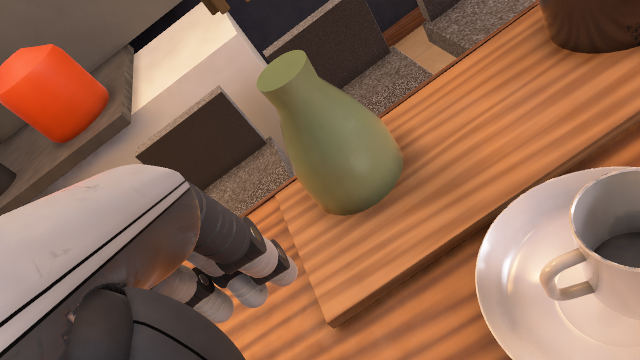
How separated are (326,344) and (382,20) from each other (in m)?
2.424

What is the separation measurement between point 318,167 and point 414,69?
0.751m

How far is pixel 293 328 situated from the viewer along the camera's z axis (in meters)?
0.596

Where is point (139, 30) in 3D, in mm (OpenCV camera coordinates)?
(-846, -701, 2029)

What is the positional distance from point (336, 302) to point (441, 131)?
0.297 m

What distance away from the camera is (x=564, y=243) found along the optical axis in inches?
18.47

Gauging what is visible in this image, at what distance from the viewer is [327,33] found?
1238 millimetres

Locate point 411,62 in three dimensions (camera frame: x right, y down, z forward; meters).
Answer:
(0.265, -0.340, 1.252)

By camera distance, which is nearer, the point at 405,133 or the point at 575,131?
the point at 575,131

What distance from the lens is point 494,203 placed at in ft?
1.742

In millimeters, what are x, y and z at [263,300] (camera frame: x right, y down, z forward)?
(-36, 77, 277)

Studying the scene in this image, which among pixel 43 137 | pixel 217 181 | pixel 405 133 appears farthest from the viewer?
pixel 43 137

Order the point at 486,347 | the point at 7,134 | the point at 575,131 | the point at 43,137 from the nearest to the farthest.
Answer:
the point at 486,347 → the point at 575,131 → the point at 43,137 → the point at 7,134

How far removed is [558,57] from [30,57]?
5.179 ft

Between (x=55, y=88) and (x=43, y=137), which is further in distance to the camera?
(x=43, y=137)

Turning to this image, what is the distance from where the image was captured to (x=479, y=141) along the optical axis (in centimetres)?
60.2

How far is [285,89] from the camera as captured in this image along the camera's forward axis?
52.9cm

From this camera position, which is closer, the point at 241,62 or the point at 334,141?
the point at 334,141

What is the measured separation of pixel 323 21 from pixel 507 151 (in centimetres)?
80.0

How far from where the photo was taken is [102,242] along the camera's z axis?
104mm

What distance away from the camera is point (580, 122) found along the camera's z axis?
21.22 inches

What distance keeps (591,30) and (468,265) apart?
35.0 cm

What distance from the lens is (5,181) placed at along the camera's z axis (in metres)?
1.611
